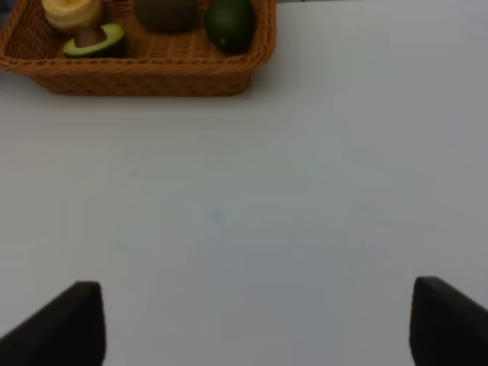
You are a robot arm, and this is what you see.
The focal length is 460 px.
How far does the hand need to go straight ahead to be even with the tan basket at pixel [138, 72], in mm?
roughly 363mm
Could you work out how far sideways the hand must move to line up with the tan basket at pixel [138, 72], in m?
0.106m left
